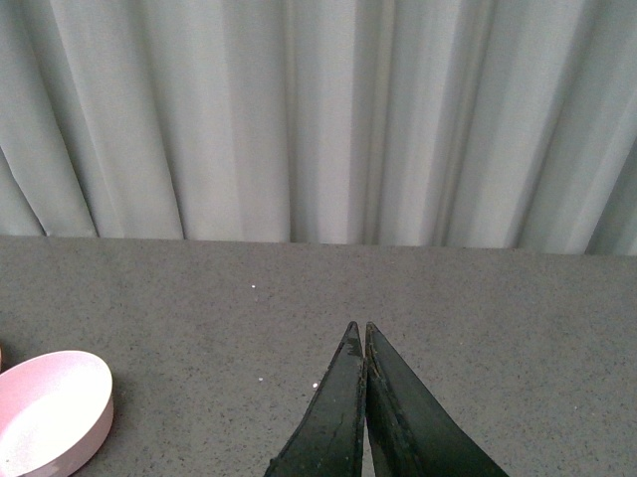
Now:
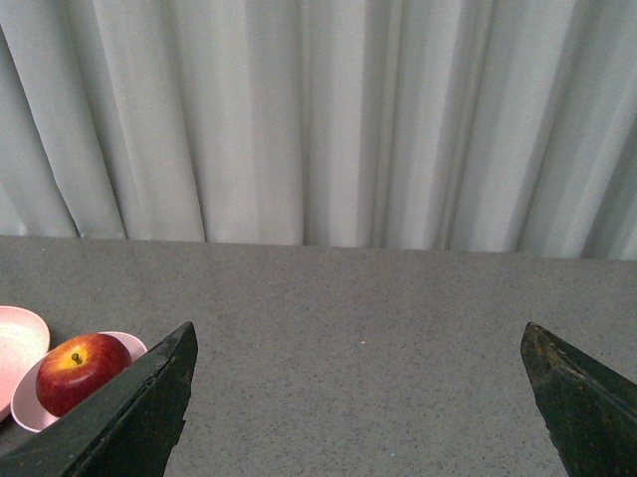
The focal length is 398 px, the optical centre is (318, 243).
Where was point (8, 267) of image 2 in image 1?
out of view
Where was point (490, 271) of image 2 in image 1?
[491, 270]
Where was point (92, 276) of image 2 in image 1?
[57, 281]
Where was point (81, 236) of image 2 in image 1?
[46, 234]
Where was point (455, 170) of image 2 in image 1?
[454, 160]
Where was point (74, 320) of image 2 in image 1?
[33, 333]
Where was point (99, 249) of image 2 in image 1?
[66, 250]
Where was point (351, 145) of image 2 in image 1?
[342, 134]
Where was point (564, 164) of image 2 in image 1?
[571, 154]
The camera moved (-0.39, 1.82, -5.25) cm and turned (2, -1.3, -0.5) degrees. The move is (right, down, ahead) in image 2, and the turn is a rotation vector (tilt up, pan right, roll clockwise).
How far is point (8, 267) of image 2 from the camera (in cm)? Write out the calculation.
In image 1: out of view, so can't triangulate
Depth ≈ 64.0 cm
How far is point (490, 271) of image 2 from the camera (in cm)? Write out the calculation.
In image 1: (491, 270)
Lens distortion: small
With the camera's turn undone = (491, 270) rotated by (-2, 1.3, 0.5) degrees = (502, 286)
Shift in y = 286 − 271 = 15 px
Pixels from centre = 286 − 243 = 43 px
Depth = (focal length × move down − pixels from centre × move ahead) ÷ shift = (398 × 1.82 − 43 × (-5.25)) ÷ 15 = (724.36 − (-225.75)) ÷ 15 = 950.11 ÷ 15 = 63.3 cm
